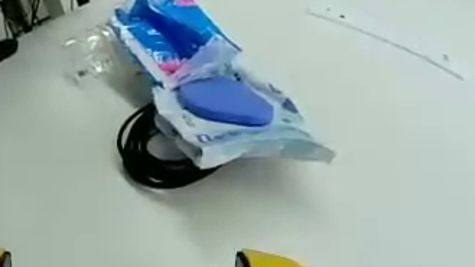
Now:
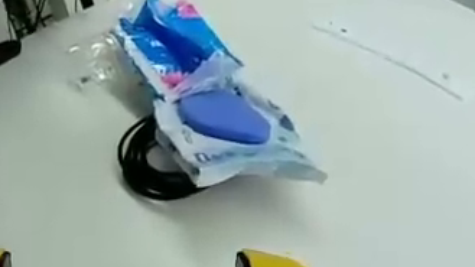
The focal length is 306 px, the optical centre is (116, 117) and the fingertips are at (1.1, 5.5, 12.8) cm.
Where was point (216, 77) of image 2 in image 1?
[215, 63]
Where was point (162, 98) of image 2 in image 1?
[161, 85]
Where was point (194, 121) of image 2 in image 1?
[194, 106]
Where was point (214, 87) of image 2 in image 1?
[213, 74]
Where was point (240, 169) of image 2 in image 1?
[244, 150]
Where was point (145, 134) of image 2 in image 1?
[145, 123]
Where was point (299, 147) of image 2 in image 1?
[304, 127]
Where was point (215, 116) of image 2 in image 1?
[216, 100]
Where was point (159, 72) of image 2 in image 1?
[157, 60]
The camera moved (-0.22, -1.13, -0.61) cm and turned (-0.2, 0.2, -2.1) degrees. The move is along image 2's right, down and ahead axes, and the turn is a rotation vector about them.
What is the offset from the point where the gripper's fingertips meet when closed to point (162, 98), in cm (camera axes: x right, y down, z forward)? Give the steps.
Same point in image 1: (161, 85)
Lens distortion: too large to triangulate
Estimated depth: about 29.1 cm
Right of the camera = (x - centre x) * depth / focal length = (162 - 116) * 29.1 / 306 = 4.4 cm
Down from the camera = (y - centre y) * depth / focal length = (98 - 117) * 29.1 / 306 = -1.8 cm
Offset = (right, down, depth) - fingertips = (4.4, -1.8, 29.1) - (1.1, 5.5, 12.8) = (3.3, -7.3, 16.3) cm
Would the fingertips close on that exact spot? no
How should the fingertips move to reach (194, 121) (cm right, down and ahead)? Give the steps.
Same point in image 1: (194, 106)
Lens distortion: too large to triangulate
Estimated depth: about 24.6 cm
Right of the camera: about 6.4 cm
Down from the camera: about 0.4 cm
Offset = (right, down, depth) - fingertips = (6.4, 0.4, 24.6) - (1.1, 5.5, 12.8) = (5.3, -5.1, 11.8) cm
Would the fingertips close on that exact spot? no
